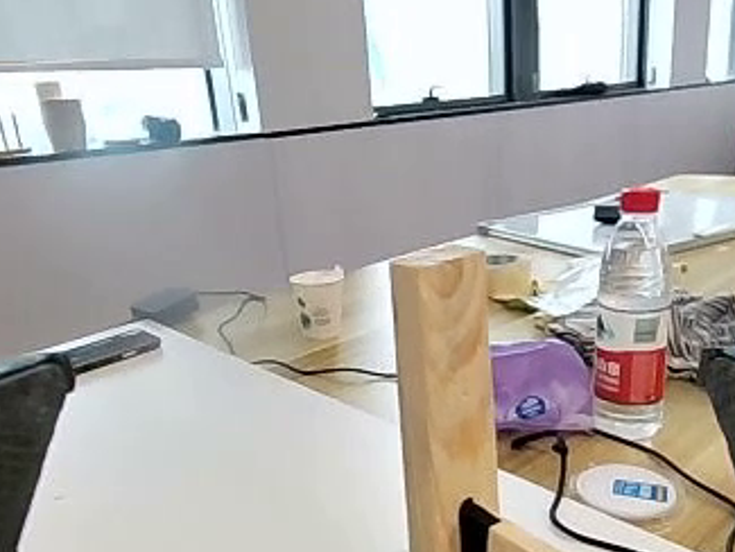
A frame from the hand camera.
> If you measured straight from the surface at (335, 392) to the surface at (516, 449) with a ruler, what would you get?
Roughly 22.8 centimetres.
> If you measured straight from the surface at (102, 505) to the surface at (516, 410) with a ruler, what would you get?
Roughly 35.3 centimetres.
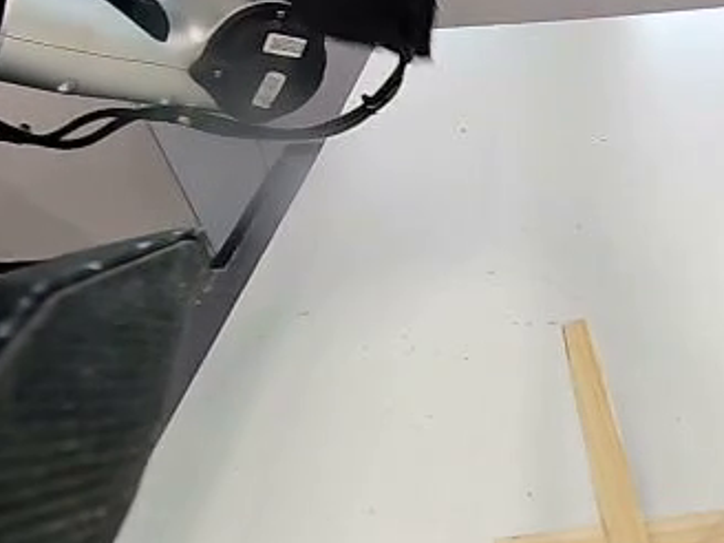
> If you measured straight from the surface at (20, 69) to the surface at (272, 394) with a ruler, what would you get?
Roughly 22.0 centimetres.
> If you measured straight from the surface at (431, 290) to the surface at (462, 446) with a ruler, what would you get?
Roughly 13.9 centimetres.
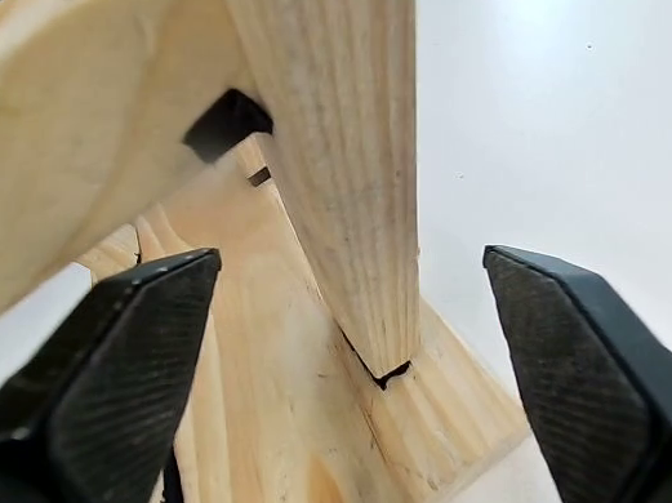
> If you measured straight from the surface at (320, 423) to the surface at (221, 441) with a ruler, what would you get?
Roughly 4.1 centimetres.
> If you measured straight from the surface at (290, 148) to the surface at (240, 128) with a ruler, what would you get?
Roughly 0.9 centimetres.
